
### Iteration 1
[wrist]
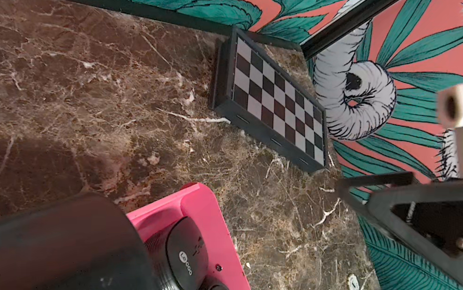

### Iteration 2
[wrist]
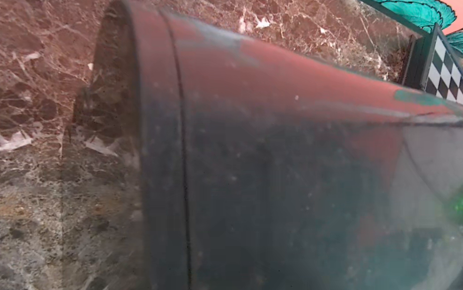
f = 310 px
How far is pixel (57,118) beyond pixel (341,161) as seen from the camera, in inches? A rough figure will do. Roughly 5 inches.
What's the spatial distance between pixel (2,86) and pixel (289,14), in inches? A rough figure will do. Roughly 11 inches.
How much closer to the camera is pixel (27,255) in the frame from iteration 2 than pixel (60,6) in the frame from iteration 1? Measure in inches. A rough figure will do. 6 inches.
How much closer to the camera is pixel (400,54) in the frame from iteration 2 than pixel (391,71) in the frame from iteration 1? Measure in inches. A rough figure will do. 7 inches.
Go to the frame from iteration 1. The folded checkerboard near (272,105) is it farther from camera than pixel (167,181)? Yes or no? Yes.
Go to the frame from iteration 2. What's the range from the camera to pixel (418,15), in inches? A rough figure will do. Roughly 22 inches.
